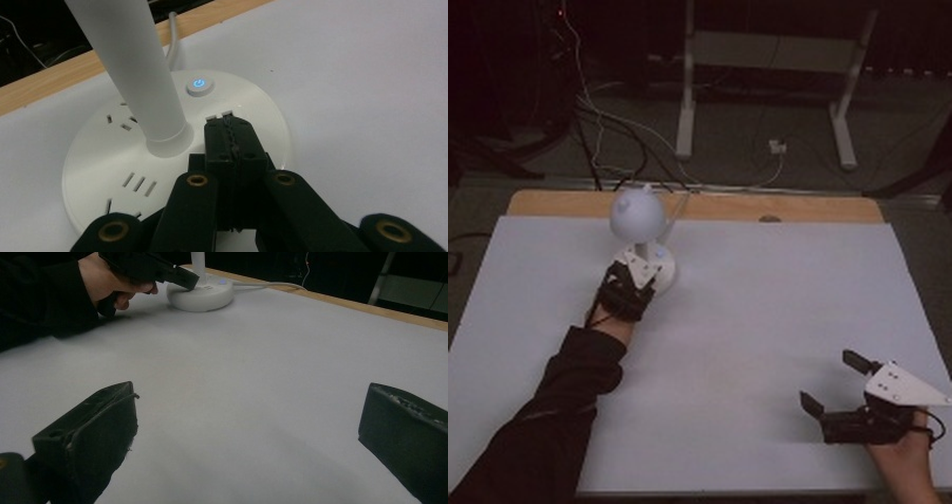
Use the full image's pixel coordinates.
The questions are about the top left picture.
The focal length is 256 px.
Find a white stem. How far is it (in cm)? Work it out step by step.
Pixel: (131, 55)
Edges: (110, 76), (160, 46)
Apparent span = √((160 - 110)² + (76 - 46)²) = 58 px
Real span ≈ 2.1 cm
Distance = focal length · real span / apparent span = 256 · 2.1 / 58 = 9.3 cm
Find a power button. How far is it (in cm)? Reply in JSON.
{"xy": [200, 85], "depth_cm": 15.0}
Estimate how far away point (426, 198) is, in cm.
11.7
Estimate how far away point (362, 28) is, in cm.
20.9
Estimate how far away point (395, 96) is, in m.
0.158
